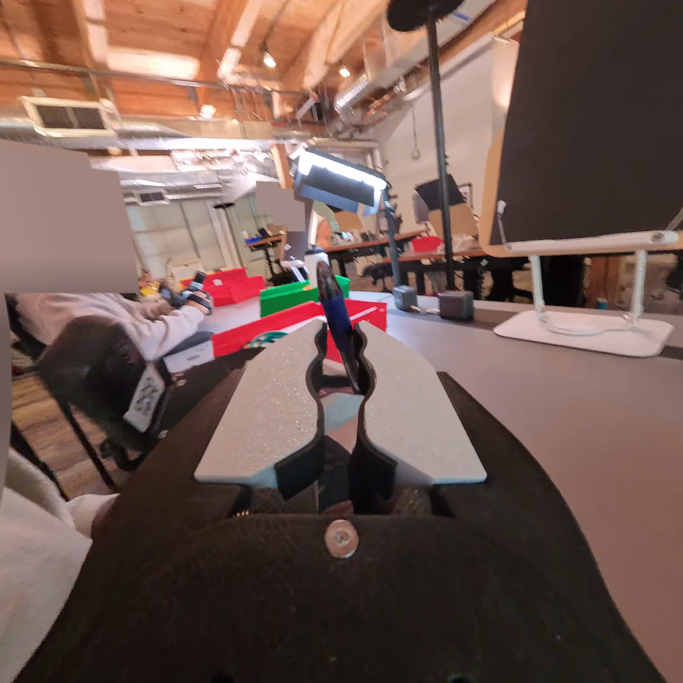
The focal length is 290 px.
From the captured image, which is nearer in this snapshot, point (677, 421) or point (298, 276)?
point (677, 421)

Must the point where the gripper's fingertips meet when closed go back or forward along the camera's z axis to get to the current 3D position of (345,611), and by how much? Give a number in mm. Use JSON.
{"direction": "back", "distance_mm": 103}

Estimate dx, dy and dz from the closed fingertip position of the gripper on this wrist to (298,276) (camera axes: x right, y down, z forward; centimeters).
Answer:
(-21.8, -31.8, 130.3)

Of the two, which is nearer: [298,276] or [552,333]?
[552,333]

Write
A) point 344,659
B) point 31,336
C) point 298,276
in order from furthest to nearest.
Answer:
point 298,276 → point 31,336 → point 344,659

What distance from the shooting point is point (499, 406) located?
0.364 metres

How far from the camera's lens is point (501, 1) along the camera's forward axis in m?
3.571

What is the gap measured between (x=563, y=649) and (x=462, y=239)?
2.272 m

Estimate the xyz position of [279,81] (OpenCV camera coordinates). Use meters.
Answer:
(-0.998, -4.154, 4.581)

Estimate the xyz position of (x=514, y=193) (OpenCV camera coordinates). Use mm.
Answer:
(317, -271, 525)

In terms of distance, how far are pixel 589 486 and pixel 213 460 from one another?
0.317 metres

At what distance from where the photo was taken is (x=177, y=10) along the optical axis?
3.002 meters

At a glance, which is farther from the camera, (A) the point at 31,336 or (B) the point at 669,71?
(A) the point at 31,336

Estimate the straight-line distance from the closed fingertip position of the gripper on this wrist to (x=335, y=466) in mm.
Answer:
202

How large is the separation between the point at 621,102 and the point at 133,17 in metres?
4.737

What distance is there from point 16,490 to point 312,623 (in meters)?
0.333

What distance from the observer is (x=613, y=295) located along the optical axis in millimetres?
2205

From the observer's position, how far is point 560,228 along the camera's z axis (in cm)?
46.8

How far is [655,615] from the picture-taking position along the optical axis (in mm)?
166

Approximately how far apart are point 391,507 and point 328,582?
24.4 centimetres

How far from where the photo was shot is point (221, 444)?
7.0 centimetres

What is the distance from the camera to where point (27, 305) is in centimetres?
62.1

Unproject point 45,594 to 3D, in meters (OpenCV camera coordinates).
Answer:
(-0.168, 0.144, 0.163)

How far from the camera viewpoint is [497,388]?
1.318 feet

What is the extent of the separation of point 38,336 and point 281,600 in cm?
101.5

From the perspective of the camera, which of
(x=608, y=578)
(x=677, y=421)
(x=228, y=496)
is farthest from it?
(x=677, y=421)

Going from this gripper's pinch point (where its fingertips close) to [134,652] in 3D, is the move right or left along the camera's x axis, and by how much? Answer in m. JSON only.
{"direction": "left", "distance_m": 0.027}
